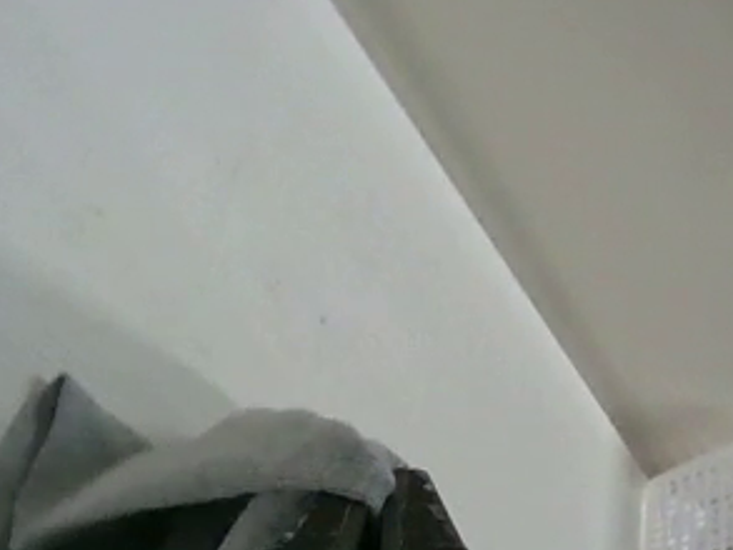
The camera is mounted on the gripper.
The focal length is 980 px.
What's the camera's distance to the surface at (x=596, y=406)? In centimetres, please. 84.9 centimetres
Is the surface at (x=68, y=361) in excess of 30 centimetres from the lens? yes
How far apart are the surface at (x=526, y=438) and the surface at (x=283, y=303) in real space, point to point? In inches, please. 11.2 inches
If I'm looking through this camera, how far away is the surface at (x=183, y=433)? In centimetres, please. 41.6 centimetres
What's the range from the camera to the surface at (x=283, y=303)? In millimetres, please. 499 millimetres
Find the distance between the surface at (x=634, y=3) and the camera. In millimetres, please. 600 millimetres
